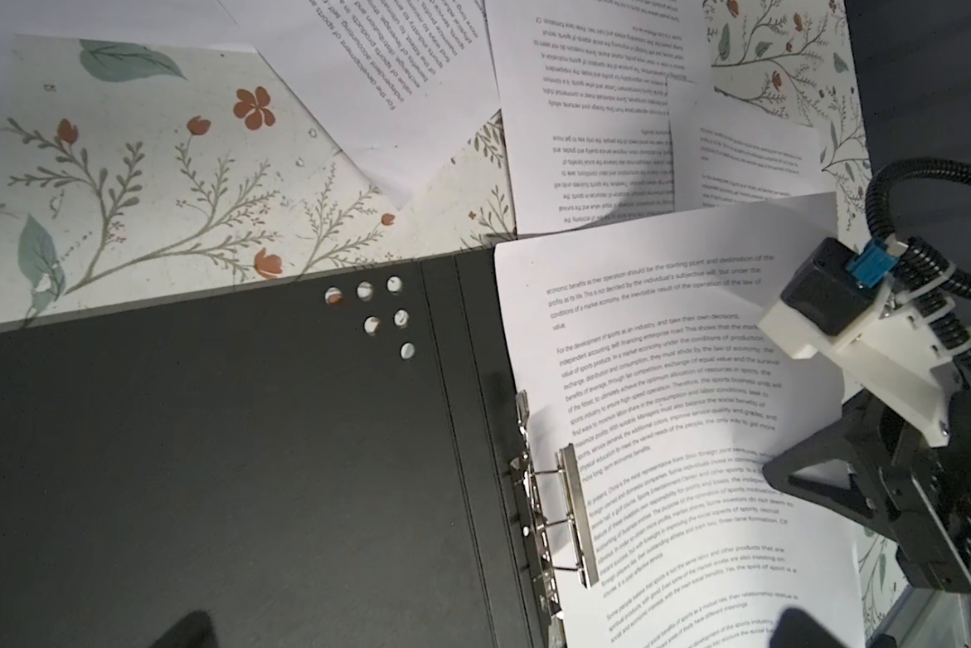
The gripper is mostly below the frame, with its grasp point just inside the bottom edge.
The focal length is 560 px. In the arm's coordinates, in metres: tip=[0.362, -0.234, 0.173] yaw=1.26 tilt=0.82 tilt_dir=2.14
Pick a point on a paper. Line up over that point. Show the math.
Paper: at (654, 376)
Where the gripper would land: (265, 507)
Offset right in the image ≈ 0.236 m
Offset up in the image ≈ 0.053 m
Image right, in the arm's axes = (cos(yaw), sin(yaw)) = (cos(1.26), sin(1.26)) = (0.306, 0.952)
Image up, in the arm's axes = (-sin(yaw), cos(yaw)) = (-0.952, 0.306)
Move = offset right * image right + offset up * image up = 0.236 * (0.306, 0.952) + 0.053 * (-0.952, 0.306) = (0.022, 0.241) m
Goal = tip + move = (0.362, -0.234) + (0.022, 0.241) = (0.384, 0.007) m
Distance to move = sqrt(0.022^2 + 0.241^2) = 0.242 m
Lined up to begin with (within 0.02 m)? 0.242 >= 0.02, so no
